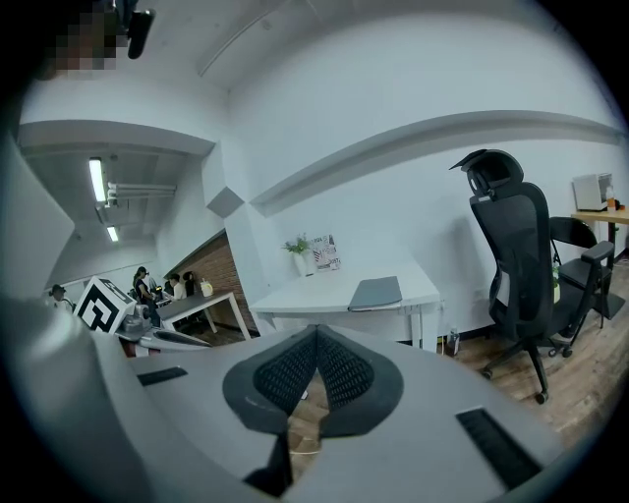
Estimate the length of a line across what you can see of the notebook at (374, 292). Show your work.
Real size ≈ 15.5 cm
Edges: (353, 296), (399, 289)
Size in pixels = √((399 - 353)² + (296 - 289)²) = 47 px
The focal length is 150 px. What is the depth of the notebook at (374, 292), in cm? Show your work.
Depth = focal length × real size / size in pixels = 150 × 15.5 / 47 = 49.5 cm
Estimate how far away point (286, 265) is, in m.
1.296
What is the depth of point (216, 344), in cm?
172.2
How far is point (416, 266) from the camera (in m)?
0.599
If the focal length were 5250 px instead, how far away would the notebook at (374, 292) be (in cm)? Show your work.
Depth = focal length × real size / size in pixels = 5250 × 15.5 / 47 = 1731.4 cm
